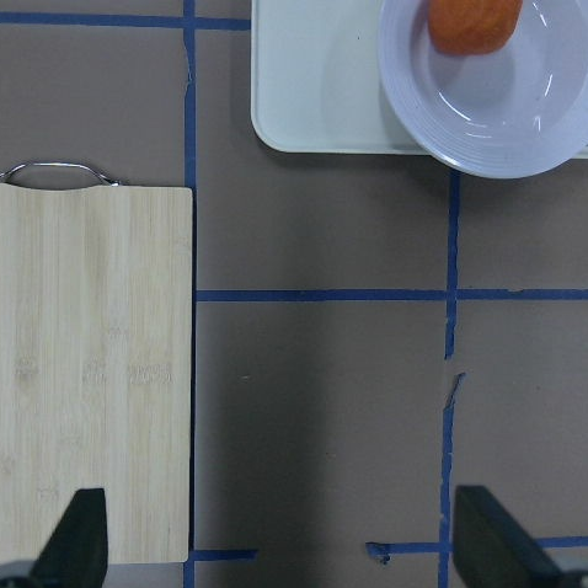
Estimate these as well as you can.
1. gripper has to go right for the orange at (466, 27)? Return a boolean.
True
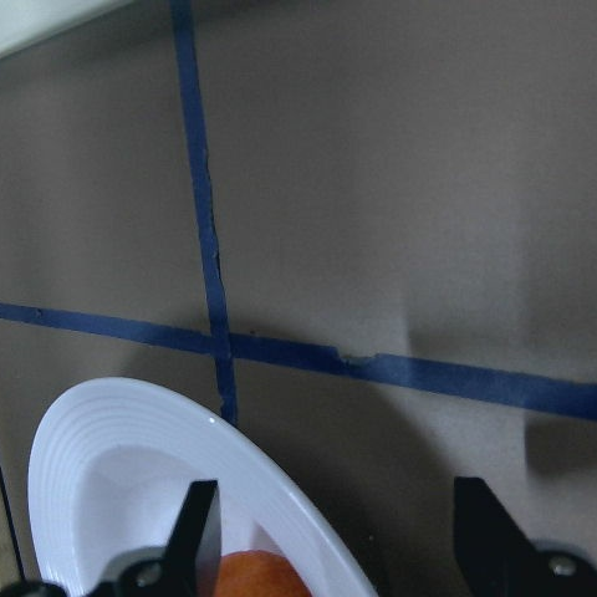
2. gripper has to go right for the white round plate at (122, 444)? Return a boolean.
False
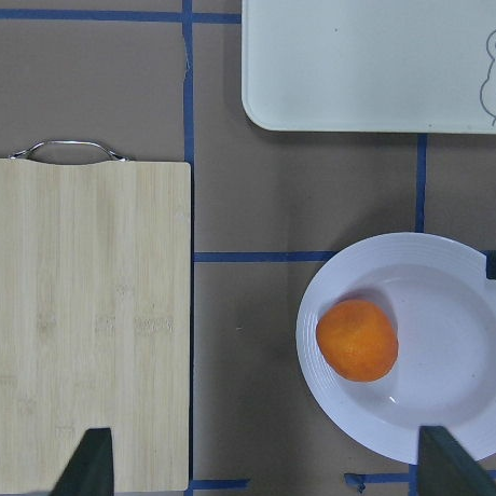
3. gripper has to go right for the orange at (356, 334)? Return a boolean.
True
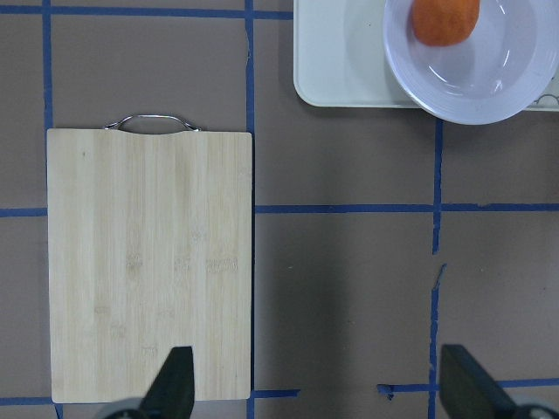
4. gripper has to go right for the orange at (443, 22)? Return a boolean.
True
